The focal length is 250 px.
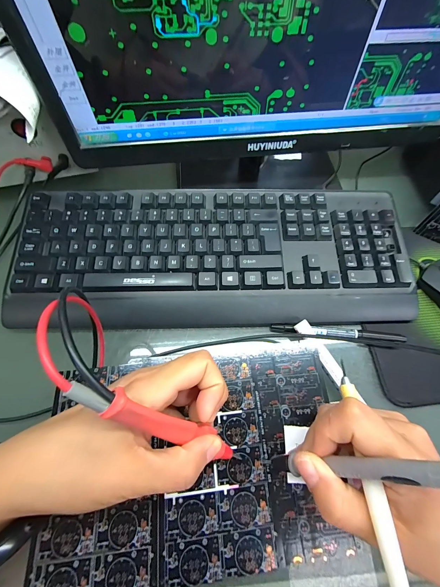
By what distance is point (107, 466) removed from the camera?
0.456 feet

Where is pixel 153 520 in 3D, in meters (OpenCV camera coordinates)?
(-0.046, 0.157, 0.189)

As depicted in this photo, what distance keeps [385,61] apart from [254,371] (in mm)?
317

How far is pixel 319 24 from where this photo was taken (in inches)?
7.75

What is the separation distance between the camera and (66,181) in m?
0.34

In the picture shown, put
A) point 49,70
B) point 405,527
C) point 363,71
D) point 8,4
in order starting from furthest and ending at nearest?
1. point 363,71
2. point 49,70
3. point 8,4
4. point 405,527

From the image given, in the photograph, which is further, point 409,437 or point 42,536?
point 42,536

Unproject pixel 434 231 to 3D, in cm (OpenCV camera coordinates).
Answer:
(27.7, -8.2, 31.3)

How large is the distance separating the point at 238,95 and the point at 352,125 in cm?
14.1

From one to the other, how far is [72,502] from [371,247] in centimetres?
32.3

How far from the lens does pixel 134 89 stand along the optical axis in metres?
0.23

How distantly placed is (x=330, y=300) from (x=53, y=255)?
0.30 meters

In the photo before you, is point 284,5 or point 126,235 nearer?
point 284,5

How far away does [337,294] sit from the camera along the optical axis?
10.79 inches

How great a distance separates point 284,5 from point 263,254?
206 mm

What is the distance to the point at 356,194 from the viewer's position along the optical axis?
0.30 metres

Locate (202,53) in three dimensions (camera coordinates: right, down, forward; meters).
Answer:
(-0.015, -0.210, 0.208)

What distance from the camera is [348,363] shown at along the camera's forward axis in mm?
267

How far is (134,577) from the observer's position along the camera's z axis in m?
0.18

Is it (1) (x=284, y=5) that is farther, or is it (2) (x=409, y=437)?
(1) (x=284, y=5)

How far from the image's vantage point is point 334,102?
0.25 meters

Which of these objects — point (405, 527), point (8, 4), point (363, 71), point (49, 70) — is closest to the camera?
point (405, 527)

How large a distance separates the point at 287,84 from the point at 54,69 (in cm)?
20.8
